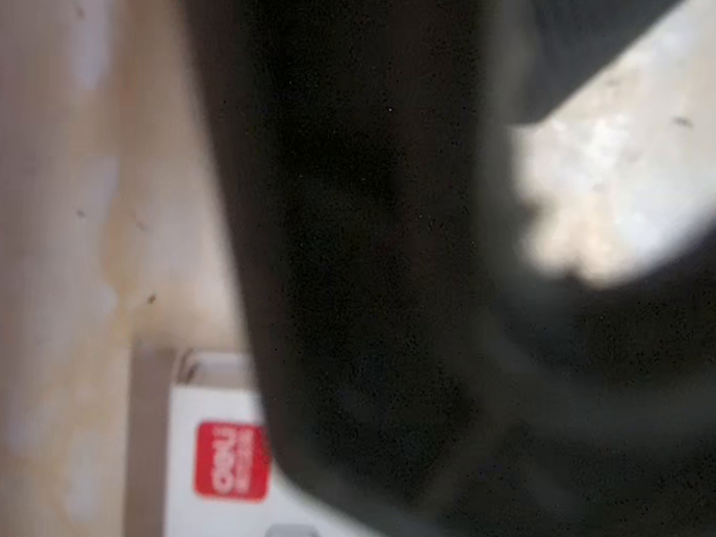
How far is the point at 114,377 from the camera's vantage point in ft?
0.303

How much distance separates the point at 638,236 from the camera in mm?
97

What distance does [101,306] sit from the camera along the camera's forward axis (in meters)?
0.091

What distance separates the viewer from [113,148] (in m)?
0.088

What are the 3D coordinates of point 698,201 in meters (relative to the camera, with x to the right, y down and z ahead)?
(0.044, -0.009, 0.098)

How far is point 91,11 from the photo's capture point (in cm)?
8.5

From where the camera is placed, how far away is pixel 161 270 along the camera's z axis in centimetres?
9.1

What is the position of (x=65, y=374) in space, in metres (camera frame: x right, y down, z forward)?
(-0.040, 0.013, 0.092)

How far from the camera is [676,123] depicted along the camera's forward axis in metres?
0.096

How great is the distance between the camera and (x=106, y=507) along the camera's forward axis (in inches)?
3.73

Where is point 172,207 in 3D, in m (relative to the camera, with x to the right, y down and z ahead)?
(-0.025, -0.008, 0.090)

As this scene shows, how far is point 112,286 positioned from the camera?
0.091 metres
